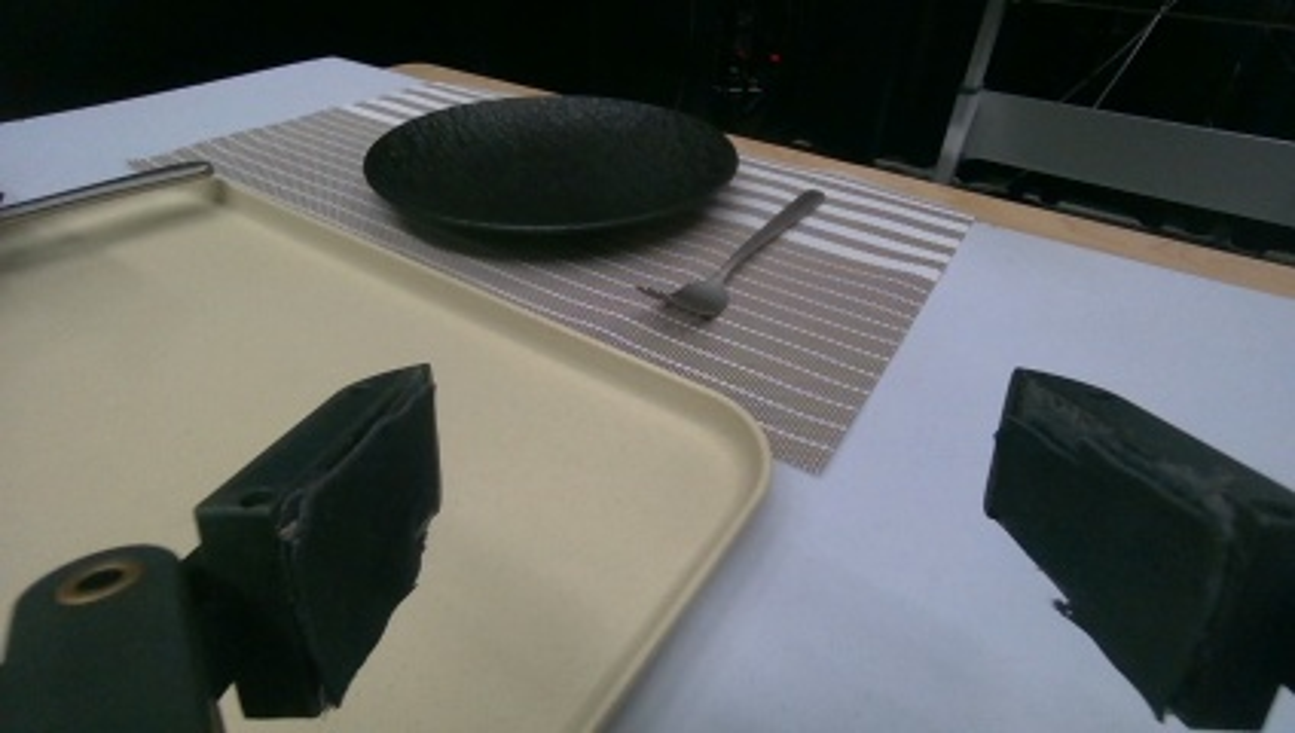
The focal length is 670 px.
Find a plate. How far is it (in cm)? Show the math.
Location: (526, 163)
Edges: (364, 175), (734, 155)
Span in pixels = √((734 - 364)² + (175 - 155)²) = 371 px
Actual span ≈ 20.2 cm
Depth = focal length × actual span / span in pixels = 670 × 20.2 / 371 = 36.5 cm
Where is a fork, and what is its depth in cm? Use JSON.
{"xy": [697, 297], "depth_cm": 29.5}
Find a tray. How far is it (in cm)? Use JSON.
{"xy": [200, 309], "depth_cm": 27.5}
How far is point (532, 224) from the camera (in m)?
0.333
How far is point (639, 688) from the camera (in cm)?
15.9
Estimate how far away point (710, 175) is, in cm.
36.7
